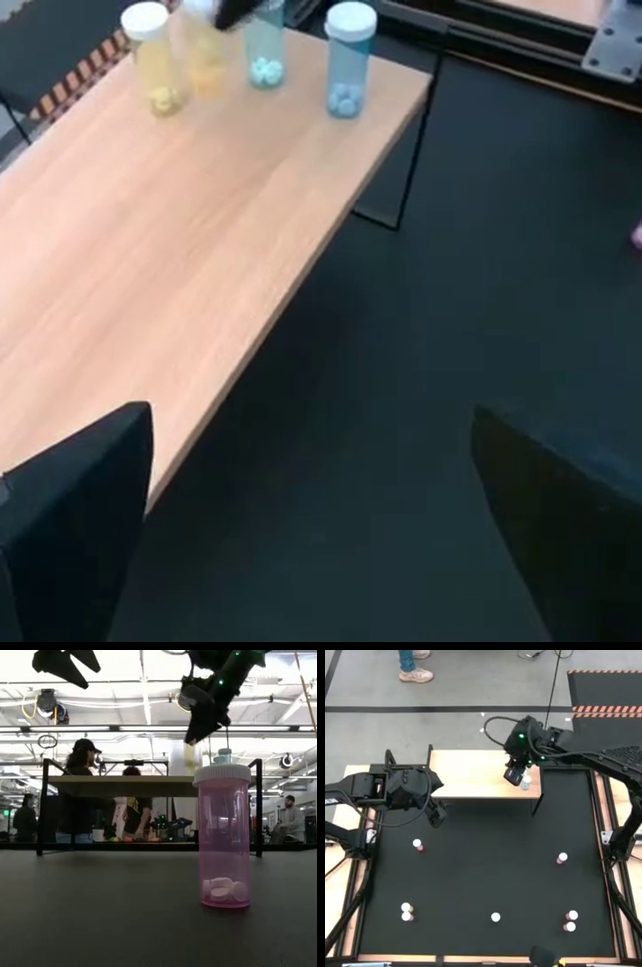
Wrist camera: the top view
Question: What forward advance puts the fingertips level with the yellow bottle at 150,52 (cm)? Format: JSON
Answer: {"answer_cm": 27.2}

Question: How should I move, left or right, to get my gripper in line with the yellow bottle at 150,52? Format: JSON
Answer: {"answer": "left"}

